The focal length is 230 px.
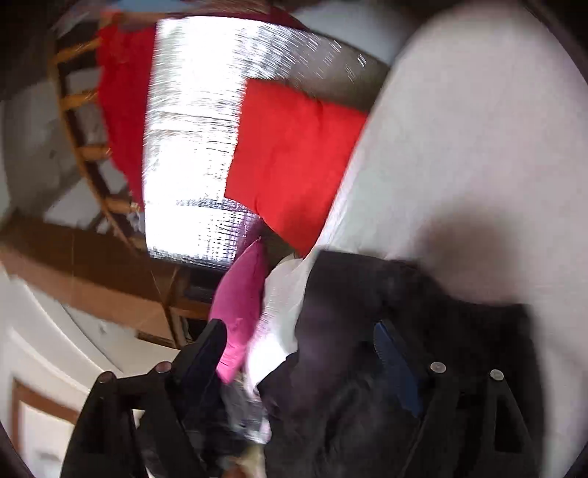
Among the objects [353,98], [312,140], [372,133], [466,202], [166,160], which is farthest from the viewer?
[166,160]

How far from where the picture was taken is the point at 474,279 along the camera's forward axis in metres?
0.12

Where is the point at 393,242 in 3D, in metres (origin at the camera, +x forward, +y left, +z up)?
(0.225, -0.100, 0.017)

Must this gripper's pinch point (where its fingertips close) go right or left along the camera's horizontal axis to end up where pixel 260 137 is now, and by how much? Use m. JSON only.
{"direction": "left", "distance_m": 0.105}

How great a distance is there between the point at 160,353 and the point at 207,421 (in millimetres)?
3886

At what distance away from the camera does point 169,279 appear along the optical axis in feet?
3.06

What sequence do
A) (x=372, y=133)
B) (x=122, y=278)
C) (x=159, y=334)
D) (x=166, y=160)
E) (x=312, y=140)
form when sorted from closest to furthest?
1. (x=372, y=133)
2. (x=312, y=140)
3. (x=166, y=160)
4. (x=122, y=278)
5. (x=159, y=334)

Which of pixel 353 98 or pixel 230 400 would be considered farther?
pixel 230 400

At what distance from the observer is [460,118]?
0.14 meters

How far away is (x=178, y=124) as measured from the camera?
547 millimetres

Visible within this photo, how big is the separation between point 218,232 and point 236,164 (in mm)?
320

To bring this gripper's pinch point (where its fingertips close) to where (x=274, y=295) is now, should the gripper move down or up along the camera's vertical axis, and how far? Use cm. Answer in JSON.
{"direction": "down", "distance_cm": 5.4}

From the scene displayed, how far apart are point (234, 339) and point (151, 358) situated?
165.72 inches

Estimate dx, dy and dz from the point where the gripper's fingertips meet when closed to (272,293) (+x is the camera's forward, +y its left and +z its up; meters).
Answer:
(0.424, 0.066, -0.051)

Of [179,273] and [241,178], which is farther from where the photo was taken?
[179,273]

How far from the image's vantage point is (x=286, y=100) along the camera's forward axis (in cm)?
45.1

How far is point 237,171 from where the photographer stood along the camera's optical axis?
2.151 feet

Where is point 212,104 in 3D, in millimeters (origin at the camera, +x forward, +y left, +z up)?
(526, 259, 463)

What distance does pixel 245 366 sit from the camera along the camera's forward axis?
0.69m

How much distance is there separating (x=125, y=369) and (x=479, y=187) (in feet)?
15.67

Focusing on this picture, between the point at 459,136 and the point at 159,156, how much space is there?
2.672 feet

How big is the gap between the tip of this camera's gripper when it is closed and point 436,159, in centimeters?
19.0

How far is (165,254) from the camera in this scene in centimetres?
89.5

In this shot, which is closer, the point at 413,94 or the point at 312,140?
the point at 413,94

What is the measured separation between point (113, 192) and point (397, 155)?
3.777ft

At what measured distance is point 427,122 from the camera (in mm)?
186

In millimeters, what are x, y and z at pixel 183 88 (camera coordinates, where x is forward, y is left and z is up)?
(463, 342, 506)
